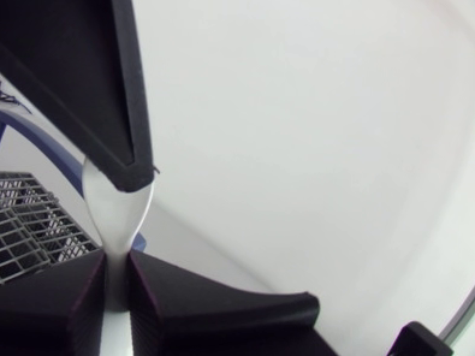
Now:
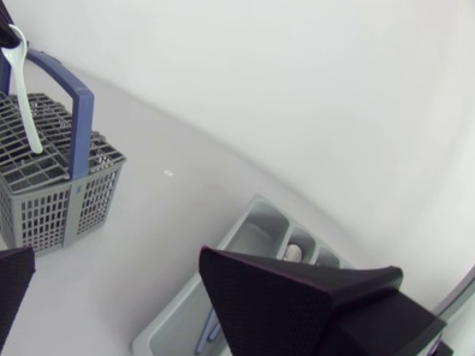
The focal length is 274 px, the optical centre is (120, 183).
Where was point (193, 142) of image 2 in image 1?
[169, 230]
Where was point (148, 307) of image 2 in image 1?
out of view
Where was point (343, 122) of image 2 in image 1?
[322, 219]
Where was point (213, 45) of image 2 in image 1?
[204, 128]
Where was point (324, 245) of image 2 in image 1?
hidden
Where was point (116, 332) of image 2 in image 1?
out of view
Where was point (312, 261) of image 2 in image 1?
out of view
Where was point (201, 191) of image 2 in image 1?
hidden
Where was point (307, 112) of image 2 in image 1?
[288, 208]
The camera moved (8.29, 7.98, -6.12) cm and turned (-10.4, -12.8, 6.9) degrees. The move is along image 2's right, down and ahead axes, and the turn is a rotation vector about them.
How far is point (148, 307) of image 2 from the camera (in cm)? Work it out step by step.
Same point in image 1: out of view, so can't triangulate
Depth ~ 30.7 cm
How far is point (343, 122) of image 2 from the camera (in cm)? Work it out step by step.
Same point in image 1: (322, 219)
Lens distortion: too large to triangulate
Depth ~ 48.3 cm
